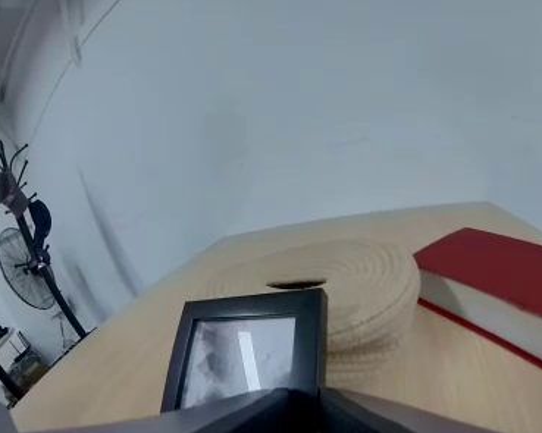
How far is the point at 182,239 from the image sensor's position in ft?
3.619

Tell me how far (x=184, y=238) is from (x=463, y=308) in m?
1.128

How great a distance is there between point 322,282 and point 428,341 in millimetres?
128

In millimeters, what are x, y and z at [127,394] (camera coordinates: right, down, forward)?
(-205, 217, 211)

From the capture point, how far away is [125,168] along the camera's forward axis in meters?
1.138

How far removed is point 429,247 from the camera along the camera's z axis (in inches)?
10.07

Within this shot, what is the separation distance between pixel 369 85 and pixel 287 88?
260 mm

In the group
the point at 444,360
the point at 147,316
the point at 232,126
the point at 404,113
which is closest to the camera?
the point at 444,360

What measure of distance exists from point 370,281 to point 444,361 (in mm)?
111

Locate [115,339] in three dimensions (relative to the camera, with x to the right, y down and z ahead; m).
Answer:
(-0.336, 0.230, 0.372)

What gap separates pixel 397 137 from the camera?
0.636 m

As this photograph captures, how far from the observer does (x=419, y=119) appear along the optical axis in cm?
59.6

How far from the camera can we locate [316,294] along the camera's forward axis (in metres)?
0.117

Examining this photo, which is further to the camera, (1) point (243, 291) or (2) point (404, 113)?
(2) point (404, 113)

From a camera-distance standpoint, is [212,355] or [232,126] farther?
[232,126]

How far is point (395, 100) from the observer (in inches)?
24.18

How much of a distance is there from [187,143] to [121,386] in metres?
0.904

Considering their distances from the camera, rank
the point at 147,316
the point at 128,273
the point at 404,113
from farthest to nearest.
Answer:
the point at 128,273 → the point at 404,113 → the point at 147,316

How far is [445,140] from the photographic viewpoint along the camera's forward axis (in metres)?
0.574

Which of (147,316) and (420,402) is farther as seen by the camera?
(147,316)

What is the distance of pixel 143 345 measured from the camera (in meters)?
0.321

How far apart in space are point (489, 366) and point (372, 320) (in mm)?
138

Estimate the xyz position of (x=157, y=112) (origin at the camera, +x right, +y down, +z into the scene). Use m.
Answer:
(-0.498, -0.479, 0.966)
